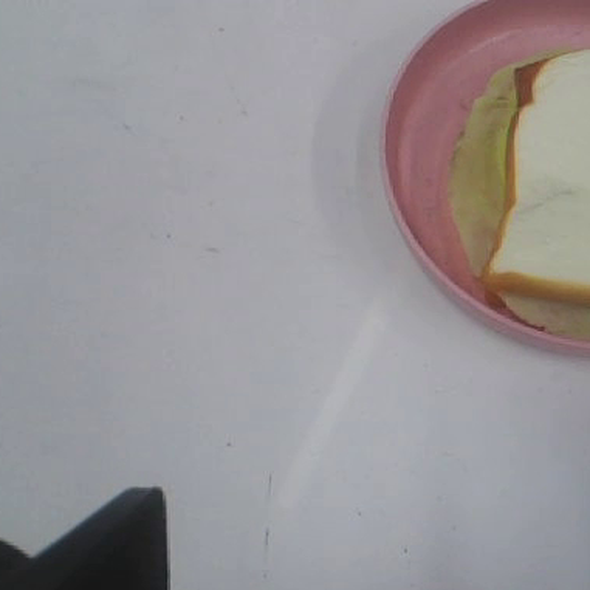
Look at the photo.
Which vertical adjustment, up or down in the camera picture, aims the jaws straight at the pink plate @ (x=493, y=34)? Answer: Up.
Along the direction of approach, how far does the pink plate lie ahead of the tips? Answer: About 340 millimetres.
The gripper must shift which way to line up with the pink plate, left or right? Answer: Right.
